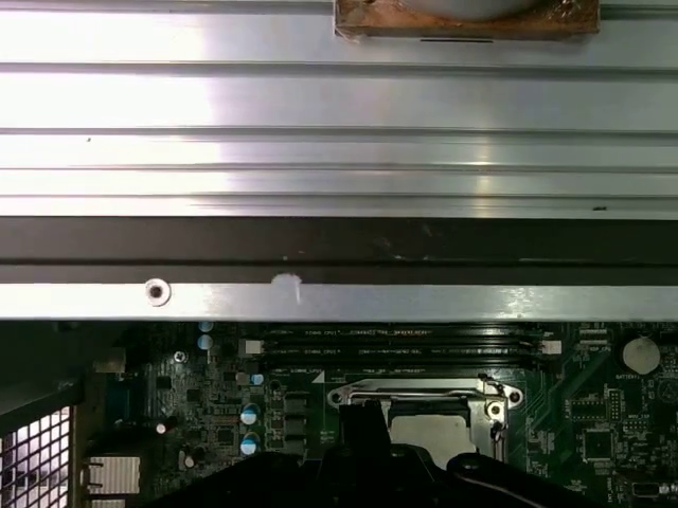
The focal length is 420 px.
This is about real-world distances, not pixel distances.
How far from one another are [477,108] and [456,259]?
0.213m

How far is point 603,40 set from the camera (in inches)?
10.07

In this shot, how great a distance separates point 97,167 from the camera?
0.830 ft

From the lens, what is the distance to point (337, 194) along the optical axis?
0.256 metres

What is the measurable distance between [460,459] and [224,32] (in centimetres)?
25.6

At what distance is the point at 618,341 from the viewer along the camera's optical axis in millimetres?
223

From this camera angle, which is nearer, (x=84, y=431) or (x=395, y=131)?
(x=84, y=431)

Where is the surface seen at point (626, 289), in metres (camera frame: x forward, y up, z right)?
(0.075, -0.006, 0.052)

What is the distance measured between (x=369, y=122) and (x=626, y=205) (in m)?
0.169

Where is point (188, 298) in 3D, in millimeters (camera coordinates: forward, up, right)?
(74, -7, -26)

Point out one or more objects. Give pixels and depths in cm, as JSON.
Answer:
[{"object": "socket", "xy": [424, 407], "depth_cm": 21.4}]

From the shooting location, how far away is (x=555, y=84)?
0.840ft

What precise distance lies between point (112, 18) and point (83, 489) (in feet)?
0.840

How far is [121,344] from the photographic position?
0.646 feet

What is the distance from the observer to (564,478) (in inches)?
8.66

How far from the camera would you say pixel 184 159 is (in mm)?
254
